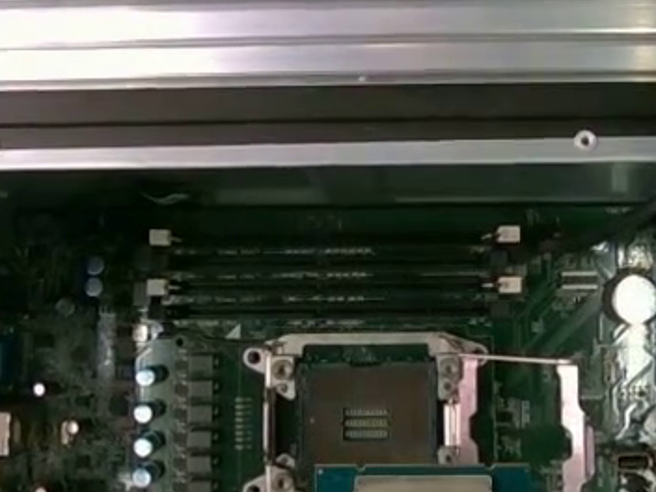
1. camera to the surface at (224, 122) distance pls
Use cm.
17.2 cm
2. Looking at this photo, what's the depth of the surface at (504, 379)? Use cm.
30.5 cm
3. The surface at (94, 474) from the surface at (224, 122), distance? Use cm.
20.6 cm
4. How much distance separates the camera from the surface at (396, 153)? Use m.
0.167 m
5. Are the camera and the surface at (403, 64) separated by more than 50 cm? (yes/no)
no
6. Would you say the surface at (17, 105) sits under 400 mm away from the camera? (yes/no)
yes
